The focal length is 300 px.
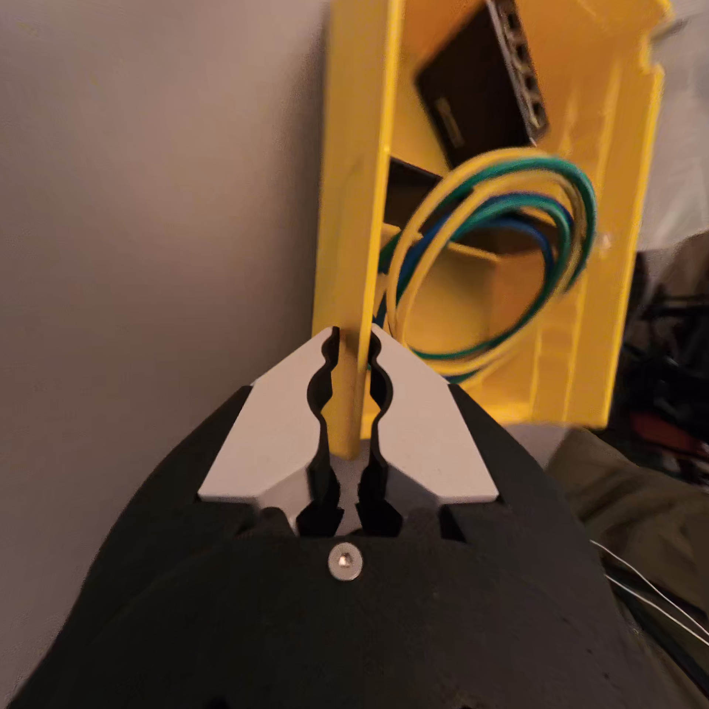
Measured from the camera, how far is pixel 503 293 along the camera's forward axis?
26.5 centimetres

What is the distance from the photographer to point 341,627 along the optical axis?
0.043 m

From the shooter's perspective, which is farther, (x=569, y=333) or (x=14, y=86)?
(x=569, y=333)

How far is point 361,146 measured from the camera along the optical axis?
5.11 inches

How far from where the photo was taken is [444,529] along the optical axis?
6.2cm

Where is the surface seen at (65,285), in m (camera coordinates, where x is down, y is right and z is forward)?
(-0.035, -0.147, 0.152)

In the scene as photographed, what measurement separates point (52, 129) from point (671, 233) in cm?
65.9

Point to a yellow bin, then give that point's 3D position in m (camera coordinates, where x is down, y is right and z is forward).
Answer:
(345, 230), at (-0.060, -0.004, 0.144)

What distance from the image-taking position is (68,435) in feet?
0.523

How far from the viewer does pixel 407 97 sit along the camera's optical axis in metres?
0.210

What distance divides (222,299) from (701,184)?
2.053 feet

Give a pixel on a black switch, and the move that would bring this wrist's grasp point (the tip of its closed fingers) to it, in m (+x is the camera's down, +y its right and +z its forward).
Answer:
[483,80], offset (-0.151, 0.079, 0.027)

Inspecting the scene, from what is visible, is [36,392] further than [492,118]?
No

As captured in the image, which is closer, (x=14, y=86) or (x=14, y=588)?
(x=14, y=86)

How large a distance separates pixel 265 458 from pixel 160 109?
19.9 cm

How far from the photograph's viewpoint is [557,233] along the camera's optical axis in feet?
0.620

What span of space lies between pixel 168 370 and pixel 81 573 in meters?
0.123

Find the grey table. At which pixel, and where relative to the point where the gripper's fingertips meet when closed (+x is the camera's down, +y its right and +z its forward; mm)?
(153, 192), offset (-75, -110, 11)

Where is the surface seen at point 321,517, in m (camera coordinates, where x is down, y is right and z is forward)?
(0.129, -0.026, 0.236)

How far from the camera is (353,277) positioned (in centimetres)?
13.5
